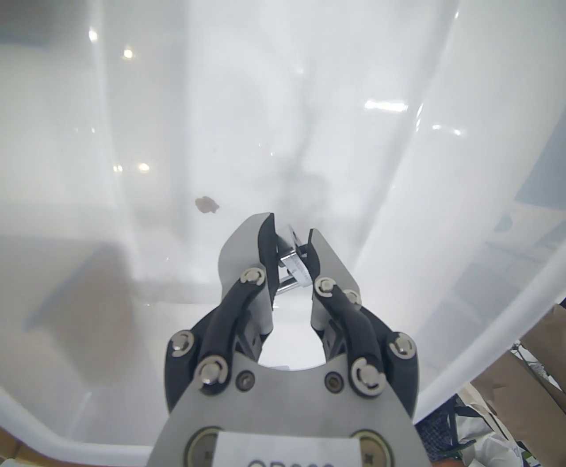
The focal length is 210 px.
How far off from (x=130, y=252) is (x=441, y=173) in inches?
9.11

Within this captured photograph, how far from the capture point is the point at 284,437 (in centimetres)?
4.6

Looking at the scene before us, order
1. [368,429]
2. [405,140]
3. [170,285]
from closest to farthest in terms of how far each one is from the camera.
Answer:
[368,429] → [405,140] → [170,285]

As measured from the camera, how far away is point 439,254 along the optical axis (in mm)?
194

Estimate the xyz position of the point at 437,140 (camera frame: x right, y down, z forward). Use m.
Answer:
(0.108, -0.063, 0.137)

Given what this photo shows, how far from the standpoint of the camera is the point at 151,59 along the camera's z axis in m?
0.10

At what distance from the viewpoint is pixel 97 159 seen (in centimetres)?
11.2

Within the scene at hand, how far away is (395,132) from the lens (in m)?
0.13

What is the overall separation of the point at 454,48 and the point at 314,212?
0.416 ft

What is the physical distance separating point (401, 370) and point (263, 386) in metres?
0.04

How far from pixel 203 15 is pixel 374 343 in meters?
0.15

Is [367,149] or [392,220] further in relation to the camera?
[392,220]

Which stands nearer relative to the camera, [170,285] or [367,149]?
[367,149]

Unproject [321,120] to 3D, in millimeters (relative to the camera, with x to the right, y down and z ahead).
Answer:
(25, -66, 122)

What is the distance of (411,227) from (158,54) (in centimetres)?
20.2

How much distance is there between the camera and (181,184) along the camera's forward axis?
12.9cm

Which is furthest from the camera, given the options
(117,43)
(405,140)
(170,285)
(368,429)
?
(170,285)

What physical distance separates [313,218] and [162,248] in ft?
0.36

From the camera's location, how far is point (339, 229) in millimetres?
164

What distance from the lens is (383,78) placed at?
0.12 meters

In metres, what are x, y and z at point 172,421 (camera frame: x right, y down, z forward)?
(-0.027, 0.048, 0.051)

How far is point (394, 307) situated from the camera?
0.754ft

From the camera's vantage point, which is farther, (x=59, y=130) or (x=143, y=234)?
(x=143, y=234)
